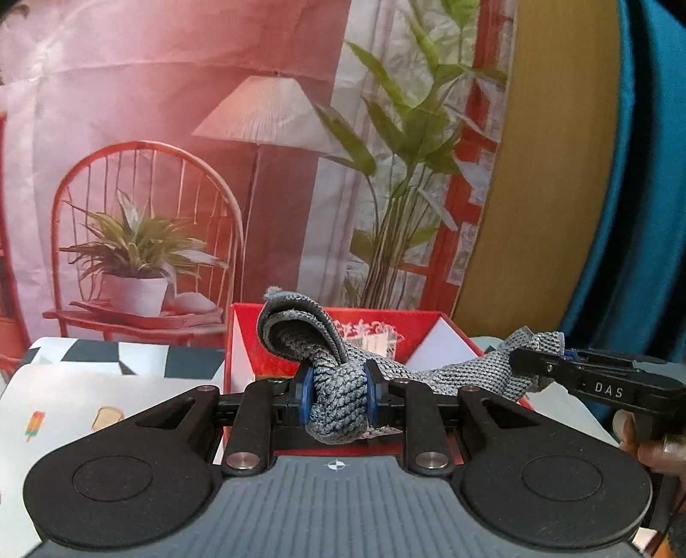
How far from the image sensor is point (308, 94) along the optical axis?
0.477m

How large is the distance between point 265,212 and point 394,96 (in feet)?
1.069

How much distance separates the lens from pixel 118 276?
20.50 inches

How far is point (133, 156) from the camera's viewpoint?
439 millimetres

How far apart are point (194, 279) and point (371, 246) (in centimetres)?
35.8

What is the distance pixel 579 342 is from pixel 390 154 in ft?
2.088

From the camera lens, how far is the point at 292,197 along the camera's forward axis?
1.829 ft

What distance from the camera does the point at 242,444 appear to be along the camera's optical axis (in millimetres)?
65

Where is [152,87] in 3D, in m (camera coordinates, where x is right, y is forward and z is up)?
(-0.310, 0.395, 0.339)

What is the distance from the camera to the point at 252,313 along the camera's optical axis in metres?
0.394

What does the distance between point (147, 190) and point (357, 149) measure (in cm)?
38.5

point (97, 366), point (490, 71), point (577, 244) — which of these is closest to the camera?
point (97, 366)

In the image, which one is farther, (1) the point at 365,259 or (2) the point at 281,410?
(1) the point at 365,259

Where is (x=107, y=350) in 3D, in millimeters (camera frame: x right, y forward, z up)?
(-382, 428, -103)

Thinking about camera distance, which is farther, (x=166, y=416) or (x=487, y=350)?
(x=487, y=350)

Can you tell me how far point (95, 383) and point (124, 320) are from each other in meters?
0.241

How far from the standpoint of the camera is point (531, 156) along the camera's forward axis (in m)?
0.583

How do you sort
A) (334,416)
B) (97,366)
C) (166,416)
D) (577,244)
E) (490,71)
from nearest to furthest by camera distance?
1. (166,416)
2. (334,416)
3. (97,366)
4. (490,71)
5. (577,244)

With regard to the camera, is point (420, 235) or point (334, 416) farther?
point (420, 235)

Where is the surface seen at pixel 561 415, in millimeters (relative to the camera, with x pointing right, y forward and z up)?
(413, 447, -233)

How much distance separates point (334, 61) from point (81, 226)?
0.556 meters

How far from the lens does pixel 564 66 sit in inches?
18.17

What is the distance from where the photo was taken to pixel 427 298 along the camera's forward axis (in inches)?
28.78
